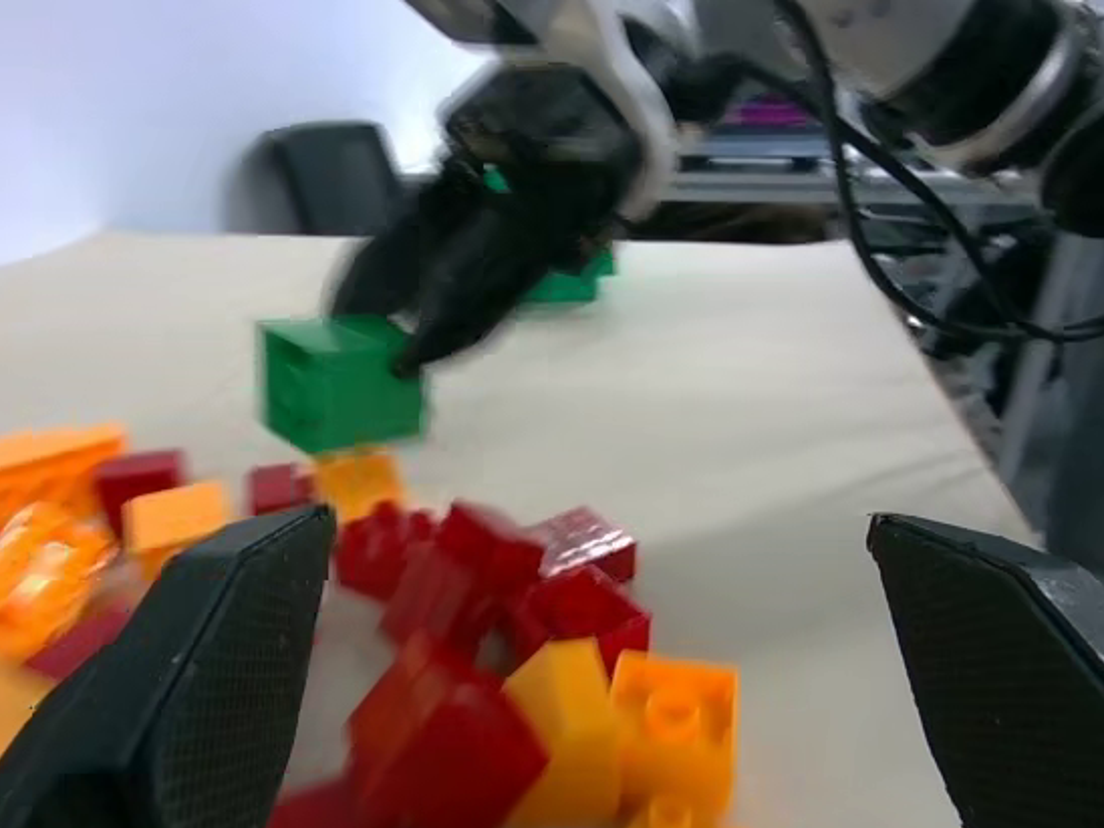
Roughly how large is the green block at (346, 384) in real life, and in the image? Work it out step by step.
True size ≈ 5.2 cm
Endpoints: (261, 389), (420, 380)
Size in the image = √((420 − 261)² + (389 − 380)²) = 159 px
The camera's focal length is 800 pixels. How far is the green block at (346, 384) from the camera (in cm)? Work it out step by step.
Depth = focal length × true size / size in the image = 800 × 5.2 / 159 = 26.2 cm
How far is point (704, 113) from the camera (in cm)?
25.7
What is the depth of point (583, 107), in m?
0.227
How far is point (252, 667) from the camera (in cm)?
7.4
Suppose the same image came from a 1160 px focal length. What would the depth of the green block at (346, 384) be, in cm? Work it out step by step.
Depth = focal length × true size / size in the image = 1160 × 5.2 / 159 = 37.9 cm
